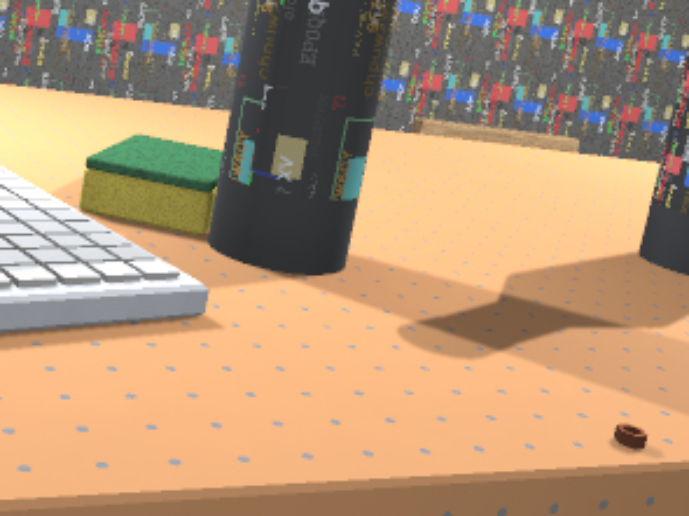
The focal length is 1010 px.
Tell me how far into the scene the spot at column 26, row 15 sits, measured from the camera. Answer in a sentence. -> The z-distance from the camera to the spot at column 26, row 15 is 107.4 in.
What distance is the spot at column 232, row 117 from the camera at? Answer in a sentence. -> From where the picture was taken, the spot at column 232, row 117 is about 20.5 in away.
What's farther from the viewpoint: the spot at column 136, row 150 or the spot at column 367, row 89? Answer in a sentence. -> Of the spot at column 136, row 150 and the spot at column 367, row 89, the more remote from the camera is the spot at column 136, row 150.
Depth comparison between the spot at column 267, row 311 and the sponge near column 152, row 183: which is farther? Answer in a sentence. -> Between the spot at column 267, row 311 and the sponge near column 152, row 183, the more distant from the lens is the sponge near column 152, row 183.
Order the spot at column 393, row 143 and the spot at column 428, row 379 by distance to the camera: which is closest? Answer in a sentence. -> Of the spot at column 393, row 143 and the spot at column 428, row 379, nearest the camera position is the spot at column 428, row 379.
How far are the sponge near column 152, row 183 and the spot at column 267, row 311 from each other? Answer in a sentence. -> The straight-line distance between the sponge near column 152, row 183 and the spot at column 267, row 311 is 5.3 in.
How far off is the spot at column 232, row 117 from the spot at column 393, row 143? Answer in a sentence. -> Measured point to point, the spot at column 393, row 143 and the spot at column 232, row 117 are 22.8 in apart.
